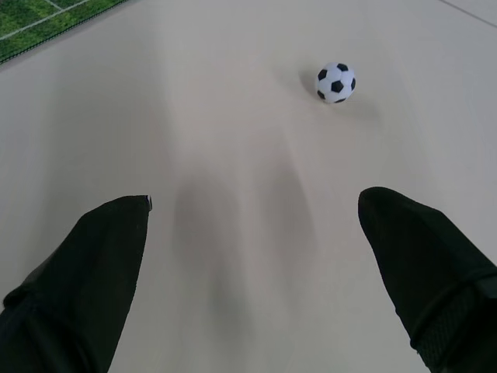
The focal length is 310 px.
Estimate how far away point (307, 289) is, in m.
0.128
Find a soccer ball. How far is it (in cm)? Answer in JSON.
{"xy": [335, 81], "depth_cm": 17.8}
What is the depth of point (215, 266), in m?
0.125
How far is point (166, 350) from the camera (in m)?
0.103
